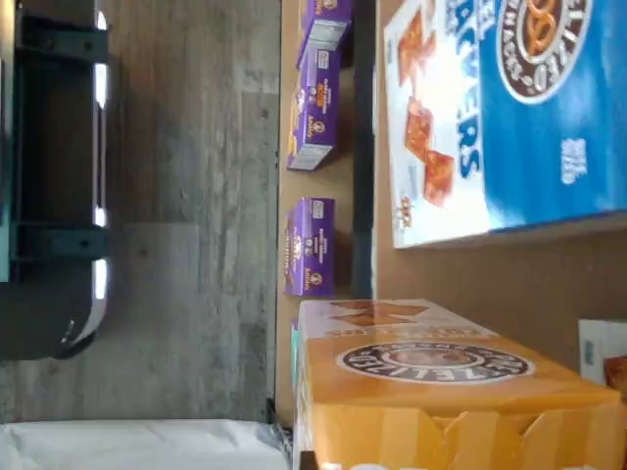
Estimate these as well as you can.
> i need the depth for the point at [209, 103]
roughly 42.7 in
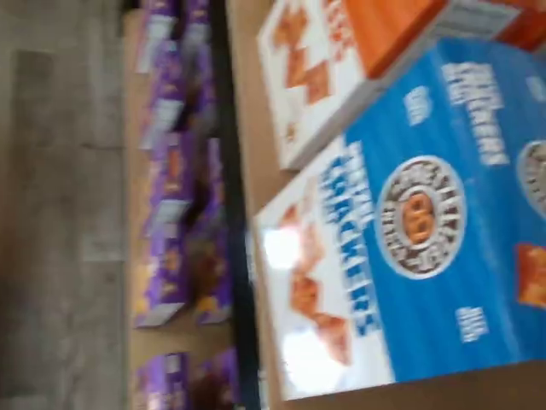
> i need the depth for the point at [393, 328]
roughly 10.0 in
